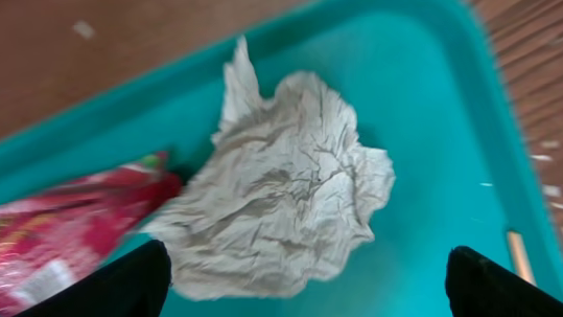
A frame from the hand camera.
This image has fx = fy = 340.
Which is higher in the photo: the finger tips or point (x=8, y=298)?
In the photo, the finger tips appear higher than point (x=8, y=298).

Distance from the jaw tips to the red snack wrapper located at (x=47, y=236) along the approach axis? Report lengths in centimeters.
It's 5.4 cm.

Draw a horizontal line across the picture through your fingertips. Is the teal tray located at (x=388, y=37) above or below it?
In the picture, the teal tray located at (x=388, y=37) is above the fingertips.

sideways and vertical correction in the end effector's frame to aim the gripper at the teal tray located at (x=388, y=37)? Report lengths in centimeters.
To line the gripper up with the teal tray located at (x=388, y=37) in its own frame, it should move 4.1 cm to the right and 4.3 cm up.

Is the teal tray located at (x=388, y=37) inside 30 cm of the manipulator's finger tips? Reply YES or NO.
YES

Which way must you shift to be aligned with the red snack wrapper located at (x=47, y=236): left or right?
For the red snack wrapper located at (x=47, y=236), it's left.

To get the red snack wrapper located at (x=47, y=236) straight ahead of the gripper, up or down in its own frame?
In the tool frame, the vertical direction toward the red snack wrapper located at (x=47, y=236) is down.

